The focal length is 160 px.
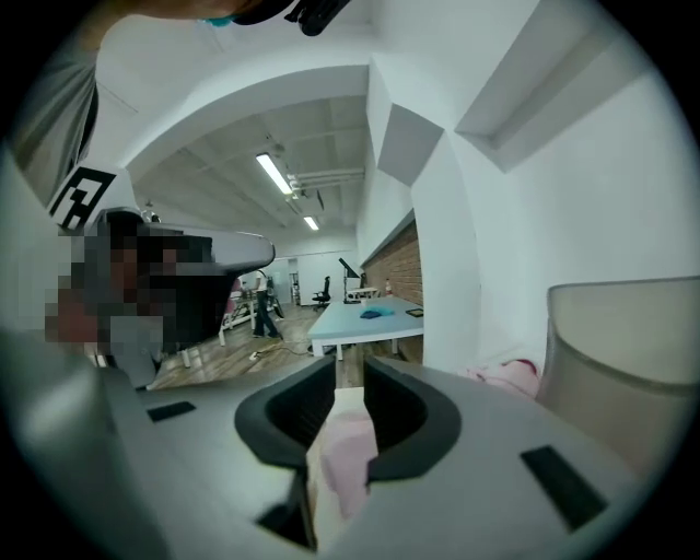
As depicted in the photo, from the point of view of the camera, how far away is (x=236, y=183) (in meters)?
2.75

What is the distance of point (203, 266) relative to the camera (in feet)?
0.29

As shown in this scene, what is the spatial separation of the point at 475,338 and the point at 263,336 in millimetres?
3448

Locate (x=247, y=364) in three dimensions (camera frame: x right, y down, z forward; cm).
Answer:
(-133.9, 113.2, 181.3)

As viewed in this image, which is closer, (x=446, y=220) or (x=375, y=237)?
(x=446, y=220)

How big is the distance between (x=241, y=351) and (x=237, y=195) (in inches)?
133.50

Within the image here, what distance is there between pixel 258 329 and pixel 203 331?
3451mm

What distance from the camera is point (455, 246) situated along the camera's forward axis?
464 mm

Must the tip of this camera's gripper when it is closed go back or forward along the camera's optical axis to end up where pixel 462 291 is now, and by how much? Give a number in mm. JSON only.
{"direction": "forward", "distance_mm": 343}

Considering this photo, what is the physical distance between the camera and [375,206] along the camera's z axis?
1937 millimetres

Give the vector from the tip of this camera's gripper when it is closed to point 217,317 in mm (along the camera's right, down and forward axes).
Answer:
(-111, -18, 14)

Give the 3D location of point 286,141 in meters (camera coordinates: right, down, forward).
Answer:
(-0.894, -1.912, 1.827)

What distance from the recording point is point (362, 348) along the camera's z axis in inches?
87.12

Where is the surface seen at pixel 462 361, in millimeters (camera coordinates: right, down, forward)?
(366, 272, 446)

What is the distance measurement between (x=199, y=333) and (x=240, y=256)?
78mm

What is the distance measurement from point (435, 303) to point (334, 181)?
275.4cm

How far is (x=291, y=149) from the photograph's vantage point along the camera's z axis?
2118mm

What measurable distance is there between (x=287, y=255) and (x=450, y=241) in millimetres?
4994

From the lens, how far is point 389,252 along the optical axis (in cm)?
200.6

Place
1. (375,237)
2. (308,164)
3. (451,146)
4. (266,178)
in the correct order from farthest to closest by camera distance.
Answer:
(266,178), (308,164), (375,237), (451,146)

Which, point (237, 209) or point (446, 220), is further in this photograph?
point (237, 209)

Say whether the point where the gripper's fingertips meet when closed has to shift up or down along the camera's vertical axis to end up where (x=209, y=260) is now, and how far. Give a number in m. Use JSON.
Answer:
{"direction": "up", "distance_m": 0.065}

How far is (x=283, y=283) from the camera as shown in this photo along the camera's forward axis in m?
4.94

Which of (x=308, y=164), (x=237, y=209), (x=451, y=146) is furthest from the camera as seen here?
(x=237, y=209)

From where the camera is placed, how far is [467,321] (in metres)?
0.42

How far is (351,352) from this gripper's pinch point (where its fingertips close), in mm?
2224

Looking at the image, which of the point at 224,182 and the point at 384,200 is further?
the point at 224,182
